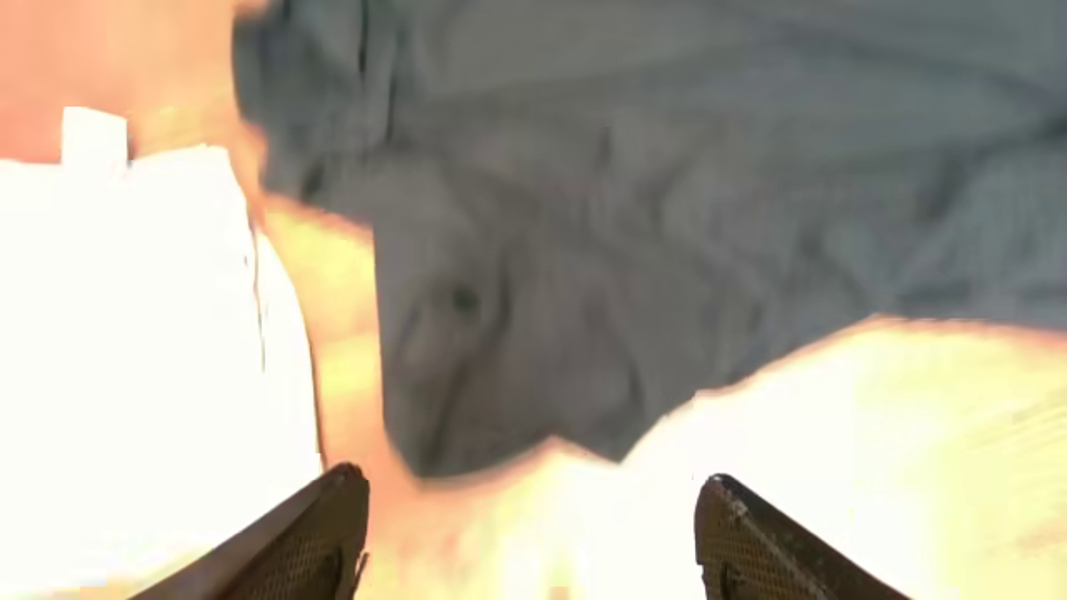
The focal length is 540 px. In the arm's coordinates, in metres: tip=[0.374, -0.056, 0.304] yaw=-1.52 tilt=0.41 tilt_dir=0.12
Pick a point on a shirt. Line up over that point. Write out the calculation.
Shirt: pixel (667, 219)
Going straight down, the gripper lands at: (545, 327)
Offset right in the image ≈ 0.089 m
Offset up in the image ≈ 0.082 m
Image right, in the arm's axes = (cos(yaw), sin(yaw)) = (cos(-1.52), sin(-1.52)) = (0.051, -0.999)
Image up, in the arm's axes = (-sin(yaw), cos(yaw)) = (0.999, 0.051)
Move = offset right × image right + offset up × image up = 0.089 × (0.051, -0.999) + 0.082 × (0.999, 0.051) = (0.086, -0.085) m
Target = tip + move = (0.374, -0.056) + (0.086, -0.085) = (0.460, -0.141) m
Length of the move = √(0.086² + (-0.085)²) = 0.121 m
Lined up before moving (within 0.02 m)? 0.121 ≥ 0.02, so no
